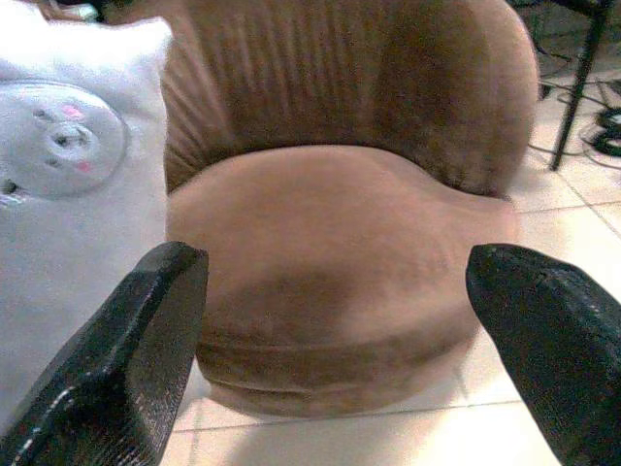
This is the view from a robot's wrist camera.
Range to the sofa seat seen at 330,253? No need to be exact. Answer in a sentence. The distance from the camera to the sofa seat seen at 330,253 is 60 cm.
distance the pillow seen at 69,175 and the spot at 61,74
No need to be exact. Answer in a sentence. The segment joining the pillow seen at 69,175 and the spot at 61,74 has a length of 6 cm.
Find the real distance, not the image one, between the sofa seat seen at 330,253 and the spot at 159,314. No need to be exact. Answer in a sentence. As the crow flies, the sofa seat seen at 330,253 to the spot at 159,314 is 53 cm.
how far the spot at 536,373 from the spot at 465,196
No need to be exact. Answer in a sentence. Measured point to point, the spot at 536,373 and the spot at 465,196 are 67 cm apart.
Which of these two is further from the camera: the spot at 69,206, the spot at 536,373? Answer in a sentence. From the camera's viewpoint, the farther of the spot at 69,206 and the spot at 536,373 is the spot at 69,206.
